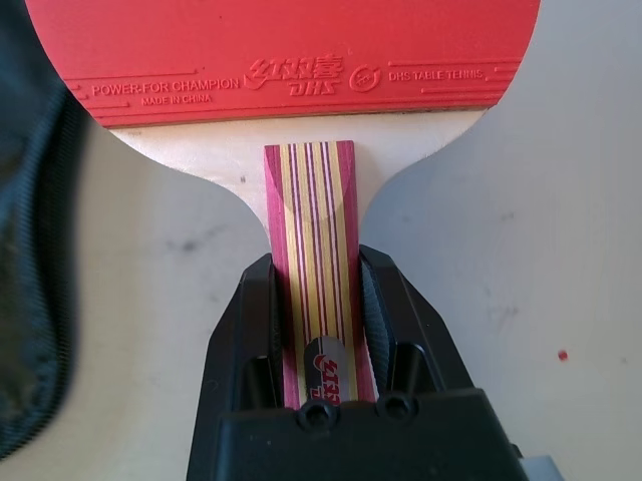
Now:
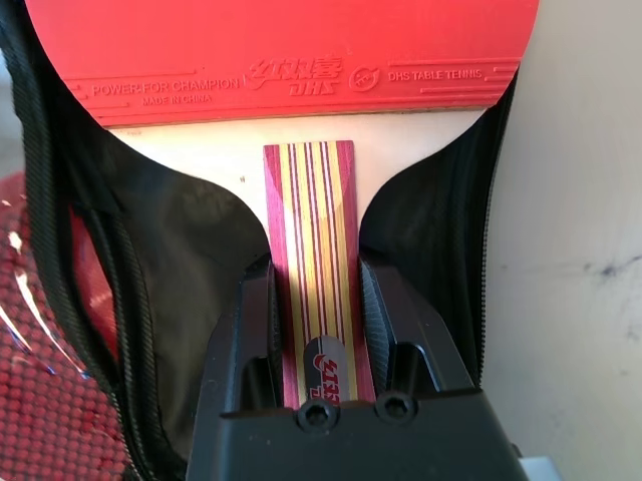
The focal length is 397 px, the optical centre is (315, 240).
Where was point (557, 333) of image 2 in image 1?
[158, 280]
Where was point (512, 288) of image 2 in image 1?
[113, 245]
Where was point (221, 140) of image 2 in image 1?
moved
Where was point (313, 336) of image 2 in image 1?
moved
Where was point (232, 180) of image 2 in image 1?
moved
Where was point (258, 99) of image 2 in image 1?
moved
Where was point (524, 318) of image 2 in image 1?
[127, 270]
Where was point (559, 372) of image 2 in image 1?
[165, 314]
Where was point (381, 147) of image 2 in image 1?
moved
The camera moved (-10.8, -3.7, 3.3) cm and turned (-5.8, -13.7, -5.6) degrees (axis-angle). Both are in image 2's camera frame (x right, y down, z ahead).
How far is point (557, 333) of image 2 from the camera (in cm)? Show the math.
Same point in image 1: (158, 280)
Lens distortion: small
With the camera's turn undone = (158, 280) rotated by (5.8, 13.7, 5.6) degrees = (259, 228)
Parallax in x = 259 - 557 = -298 px
Pixels from centre = 259 - 315 = -56 px
Depth = (focal length × move right - pixels from centre × move ahead) / parallax = (397 × (-10.8) - (-56) × 3.3) / (-298) = (-4287.6 - (-184.8)) / (-298) = -4102.8 / (-298) = 13.8 cm
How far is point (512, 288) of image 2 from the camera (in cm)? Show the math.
Same point in image 1: (113, 245)
Lens distortion: small
With the camera's turn undone = (113, 245) rotated by (5.8, 13.7, 5.6) degrees = (223, 192)
Parallax in x = 223 - 512 = -289 px
Pixels from centre = 223 - 315 = -92 px
Depth = (focal length × move right - pixels from centre × move ahead) / parallax = (397 × (-10.8) - (-92) × 3.3) / (-289) = (-4287.6 - (-303.6)) / (-289) = -3984 / (-289) = 13.8 cm
